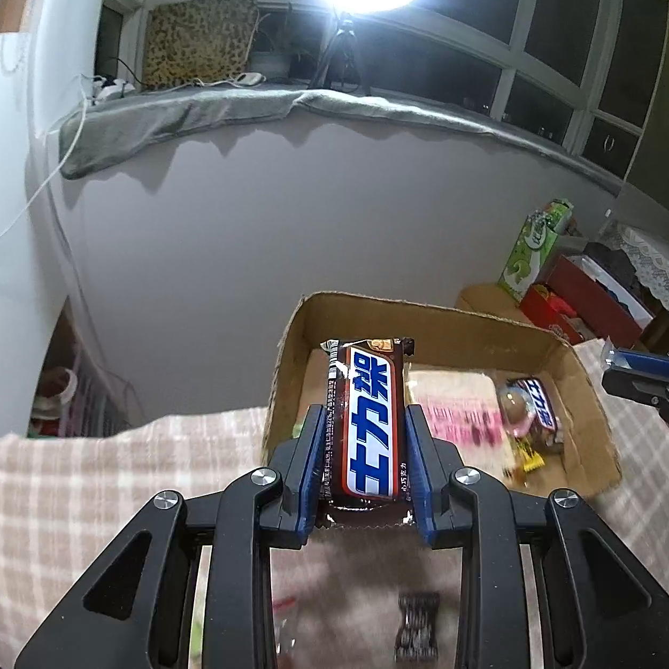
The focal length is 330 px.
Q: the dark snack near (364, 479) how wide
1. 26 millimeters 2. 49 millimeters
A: 1
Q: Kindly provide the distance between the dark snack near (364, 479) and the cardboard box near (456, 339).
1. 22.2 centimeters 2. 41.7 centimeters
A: 1
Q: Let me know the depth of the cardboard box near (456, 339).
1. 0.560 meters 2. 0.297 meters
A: 2
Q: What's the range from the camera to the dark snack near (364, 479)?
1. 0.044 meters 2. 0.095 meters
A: 2
